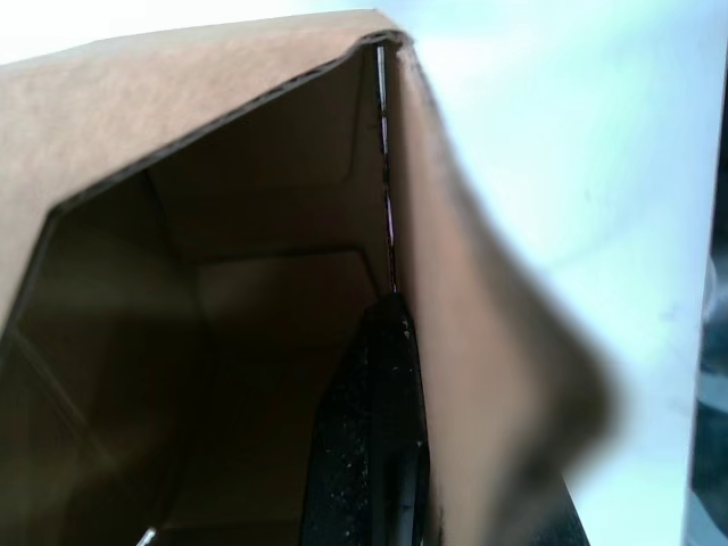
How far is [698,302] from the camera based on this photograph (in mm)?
229

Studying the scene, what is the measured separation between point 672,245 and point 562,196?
0.066 metres

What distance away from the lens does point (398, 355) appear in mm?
72

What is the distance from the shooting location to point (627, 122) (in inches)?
8.11

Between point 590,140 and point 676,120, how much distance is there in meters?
0.044

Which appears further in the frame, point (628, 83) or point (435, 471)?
point (628, 83)

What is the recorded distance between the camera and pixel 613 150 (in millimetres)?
208

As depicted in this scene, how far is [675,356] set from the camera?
0.232 m

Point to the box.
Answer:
[228,296]

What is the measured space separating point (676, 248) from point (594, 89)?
0.091 meters

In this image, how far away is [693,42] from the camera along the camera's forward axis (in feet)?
0.662

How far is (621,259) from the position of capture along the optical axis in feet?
0.719

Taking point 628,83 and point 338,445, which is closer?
point 338,445

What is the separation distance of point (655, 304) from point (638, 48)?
123mm

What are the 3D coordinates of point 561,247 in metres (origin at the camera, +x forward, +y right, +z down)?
(0.213, 0.094, -0.011)

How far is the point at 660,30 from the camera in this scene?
199 millimetres

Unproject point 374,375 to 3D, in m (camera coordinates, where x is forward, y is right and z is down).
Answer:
(0.069, 0.002, 0.016)
